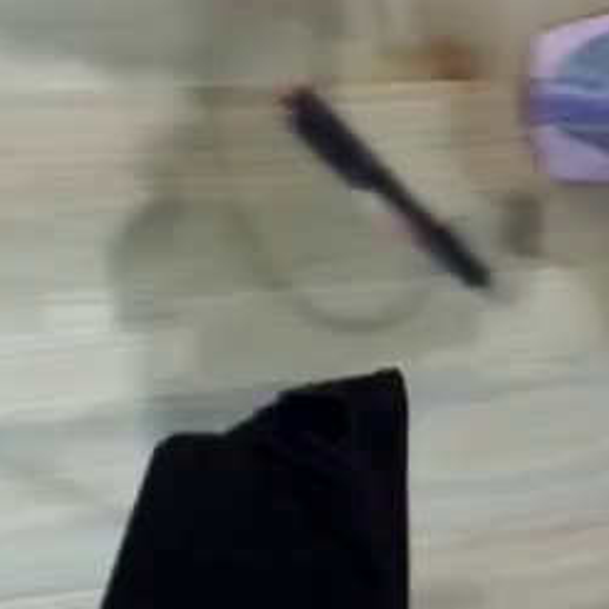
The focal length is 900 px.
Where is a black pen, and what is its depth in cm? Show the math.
Position in the image: (320, 127)
Edges: (285, 92), (481, 288)
Size in pixels = sqrt((481 - 285)^2 + (288 - 92)^2) = 277 px
Real size: about 12.9 cm
Depth = focal length * real size / size in pixels = 900 * 12.9 / 277 = 41.9 cm
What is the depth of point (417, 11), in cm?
40.2
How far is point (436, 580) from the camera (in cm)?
47.9
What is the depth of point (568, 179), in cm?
43.1
